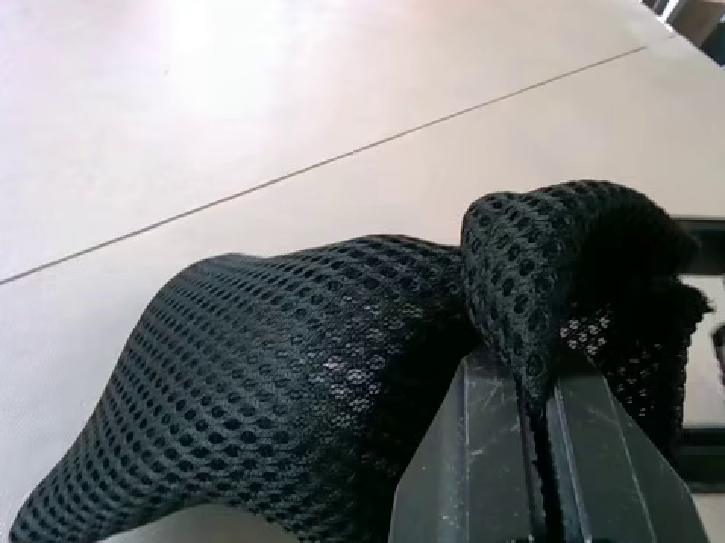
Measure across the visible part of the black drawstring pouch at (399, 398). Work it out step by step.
Actual size ≈ 13.9 cm
Edges: (42, 481), (692, 331)
Size in pixels = √((692 − 42)² + (481 − 331)²) = 667 px
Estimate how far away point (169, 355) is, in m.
0.108
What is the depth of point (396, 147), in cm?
27.3
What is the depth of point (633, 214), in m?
0.101
